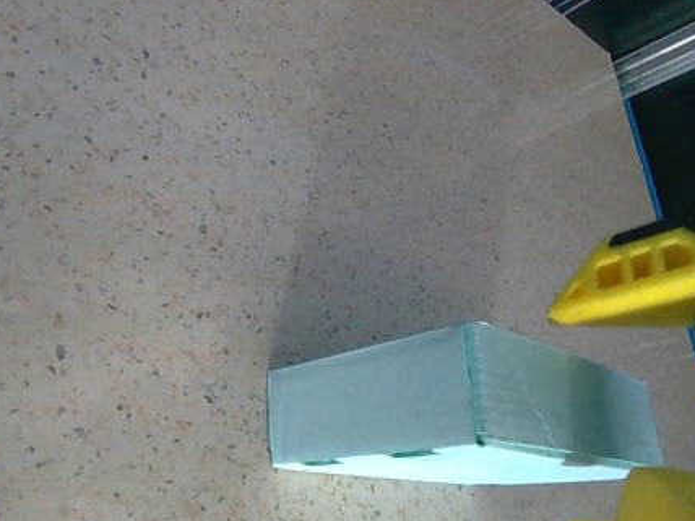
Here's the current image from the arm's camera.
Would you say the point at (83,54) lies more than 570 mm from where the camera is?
No
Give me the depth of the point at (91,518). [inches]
8.0 in
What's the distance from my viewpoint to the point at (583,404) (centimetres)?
25.6 cm
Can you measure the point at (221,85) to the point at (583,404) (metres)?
0.217 m
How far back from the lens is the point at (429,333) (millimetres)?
224 mm
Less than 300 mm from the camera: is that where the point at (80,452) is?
Yes
